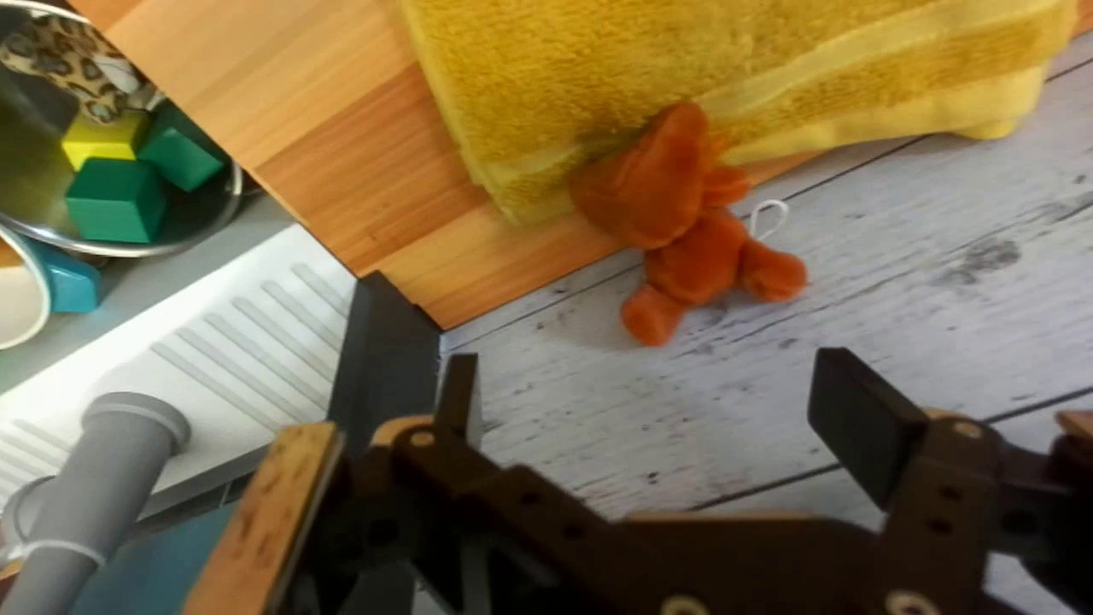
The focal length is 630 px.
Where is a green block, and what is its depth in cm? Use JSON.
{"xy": [115, 197], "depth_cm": 29.1}
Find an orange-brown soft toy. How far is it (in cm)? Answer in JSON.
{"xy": [654, 193], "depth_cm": 19.8}
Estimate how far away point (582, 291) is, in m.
0.259
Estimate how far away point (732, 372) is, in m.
0.203
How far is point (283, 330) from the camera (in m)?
0.293
